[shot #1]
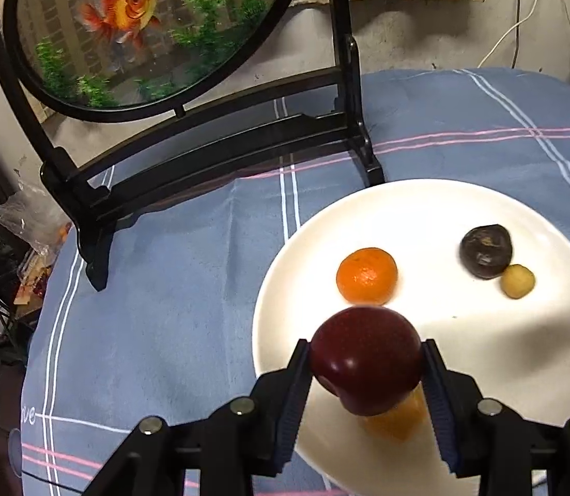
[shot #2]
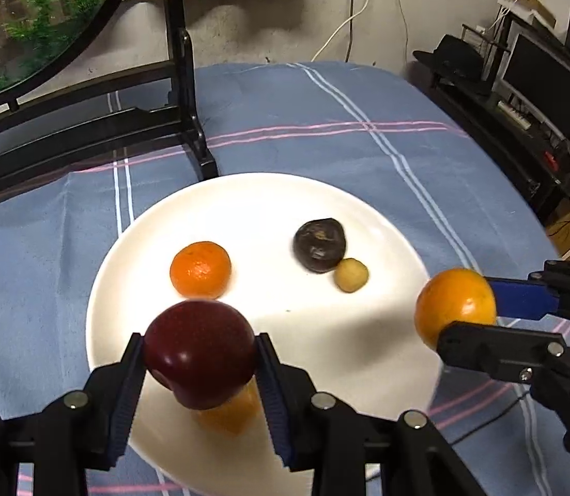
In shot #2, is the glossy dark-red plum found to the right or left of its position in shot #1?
Left

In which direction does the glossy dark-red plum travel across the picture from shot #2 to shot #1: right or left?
Right

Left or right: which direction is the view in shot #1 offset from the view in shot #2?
Left

